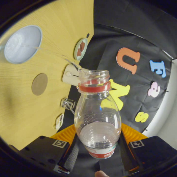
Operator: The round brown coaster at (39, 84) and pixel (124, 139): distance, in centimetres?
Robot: 34.7 cm
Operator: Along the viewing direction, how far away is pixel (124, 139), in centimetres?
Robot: 7.6 cm
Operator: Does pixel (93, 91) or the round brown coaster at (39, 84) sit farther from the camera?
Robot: The round brown coaster at (39, 84)
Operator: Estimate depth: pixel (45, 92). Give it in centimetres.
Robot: 35.5 cm
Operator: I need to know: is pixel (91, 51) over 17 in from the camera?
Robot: Yep
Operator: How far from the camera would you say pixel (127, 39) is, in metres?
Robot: 0.739 m
